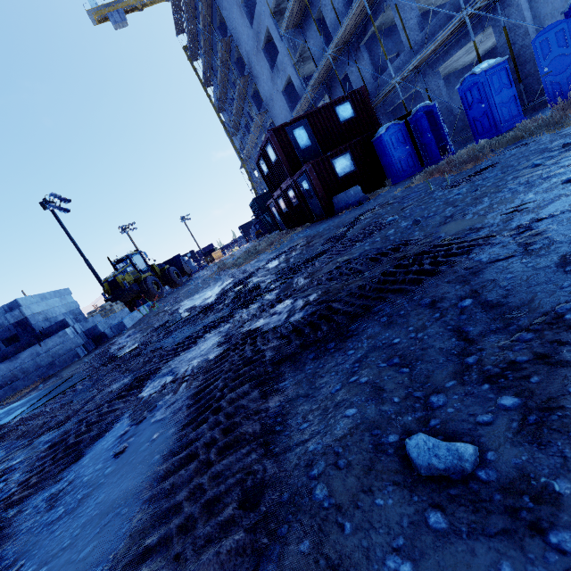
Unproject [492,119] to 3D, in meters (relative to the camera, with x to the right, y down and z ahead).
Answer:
(7.27, -5.80, 10.00)

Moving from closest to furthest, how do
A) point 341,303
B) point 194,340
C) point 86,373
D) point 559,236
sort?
point 559,236
point 341,303
point 194,340
point 86,373

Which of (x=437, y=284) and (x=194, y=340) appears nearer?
(x=437, y=284)

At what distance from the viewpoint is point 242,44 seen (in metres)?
29.7

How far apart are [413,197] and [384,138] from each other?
7.19m

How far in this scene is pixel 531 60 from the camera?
34.5 ft

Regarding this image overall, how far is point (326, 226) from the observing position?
33.7 ft

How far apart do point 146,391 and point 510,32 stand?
53.6ft

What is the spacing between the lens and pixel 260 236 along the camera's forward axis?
4041cm

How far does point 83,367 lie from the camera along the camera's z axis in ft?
25.0

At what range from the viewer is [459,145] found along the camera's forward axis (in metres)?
14.6

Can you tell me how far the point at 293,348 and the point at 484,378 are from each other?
138 centimetres

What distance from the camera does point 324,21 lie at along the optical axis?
20.6m

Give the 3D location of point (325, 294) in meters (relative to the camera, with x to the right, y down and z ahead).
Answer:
(0.47, 0.11, 3.35)

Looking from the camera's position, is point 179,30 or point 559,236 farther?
point 179,30

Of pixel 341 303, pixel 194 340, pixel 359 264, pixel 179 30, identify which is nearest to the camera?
pixel 341 303

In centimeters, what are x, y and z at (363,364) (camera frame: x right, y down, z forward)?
(53, 53, 193)

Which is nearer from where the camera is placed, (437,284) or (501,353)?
(501,353)

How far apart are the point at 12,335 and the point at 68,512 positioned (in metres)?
12.7

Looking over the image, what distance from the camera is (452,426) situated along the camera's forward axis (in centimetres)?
113

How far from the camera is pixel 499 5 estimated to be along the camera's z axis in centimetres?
1038

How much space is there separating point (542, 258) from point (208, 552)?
7.53 feet

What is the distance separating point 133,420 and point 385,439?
8.19 feet
